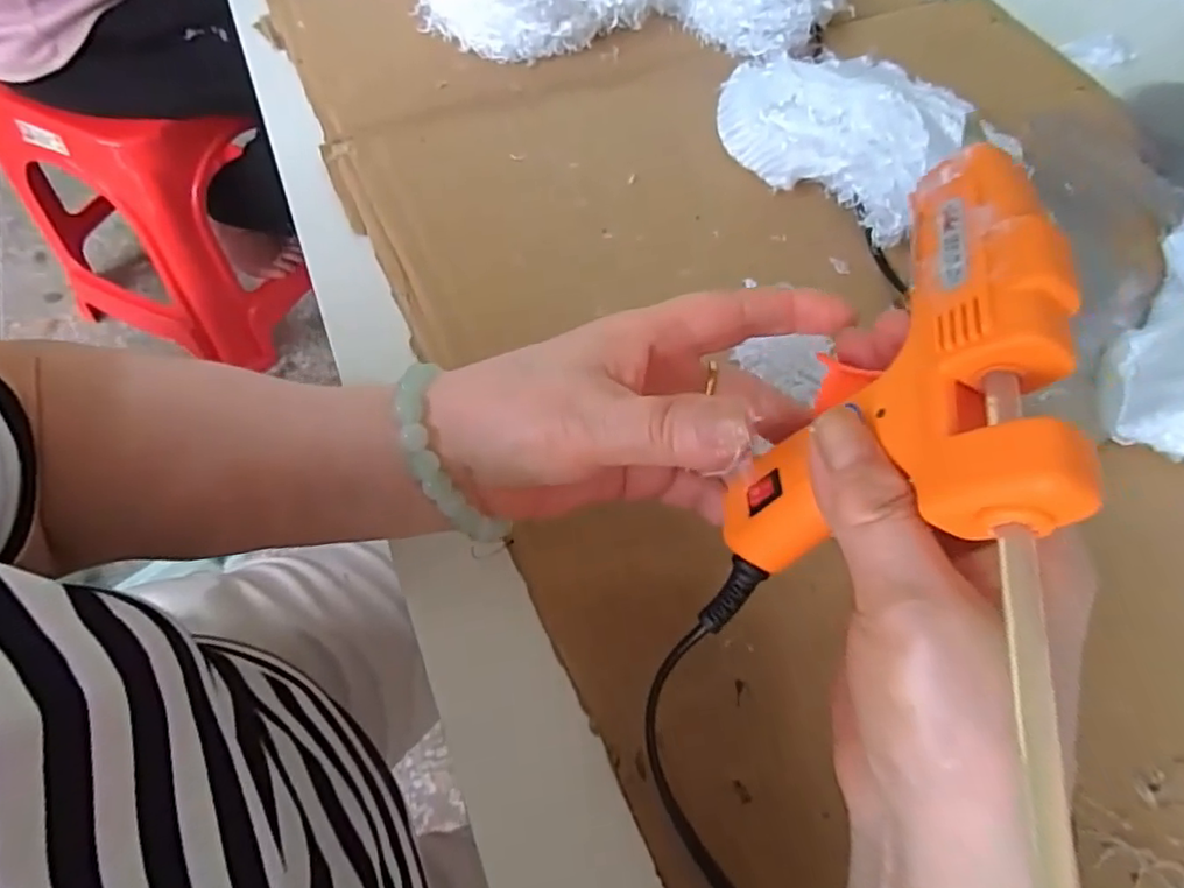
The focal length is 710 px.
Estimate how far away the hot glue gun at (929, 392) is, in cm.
20.7
